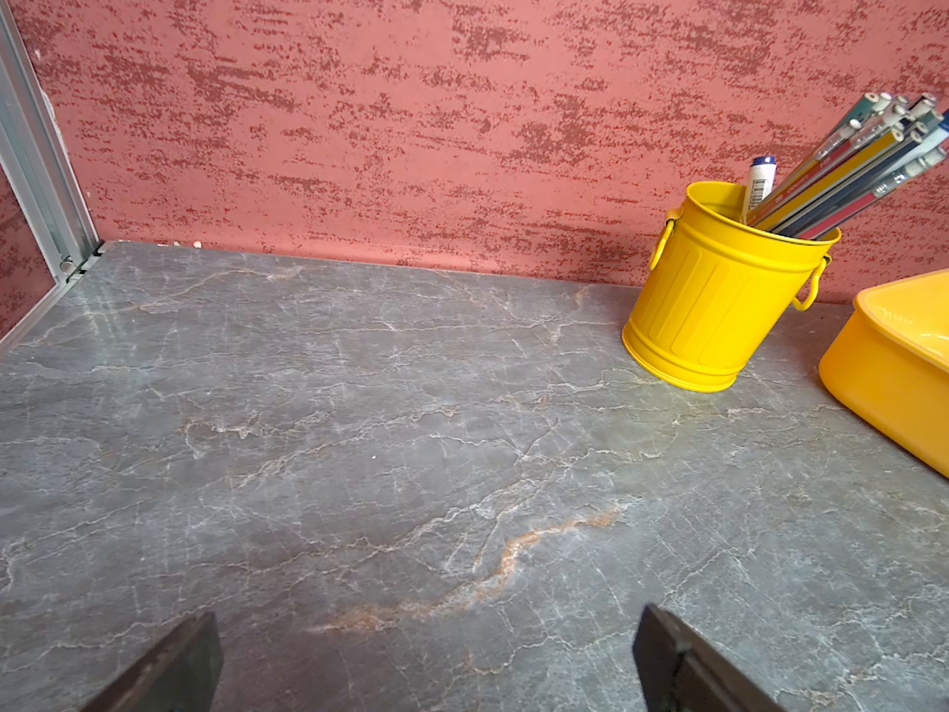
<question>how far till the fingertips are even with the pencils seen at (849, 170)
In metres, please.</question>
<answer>around 0.187 metres</answer>
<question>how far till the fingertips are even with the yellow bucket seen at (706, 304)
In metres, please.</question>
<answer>around 0.231 metres</answer>
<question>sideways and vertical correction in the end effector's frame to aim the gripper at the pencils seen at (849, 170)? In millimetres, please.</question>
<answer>right by 218 millimetres, then up by 80 millimetres</answer>
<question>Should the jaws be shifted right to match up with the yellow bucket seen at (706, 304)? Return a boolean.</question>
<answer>true</answer>
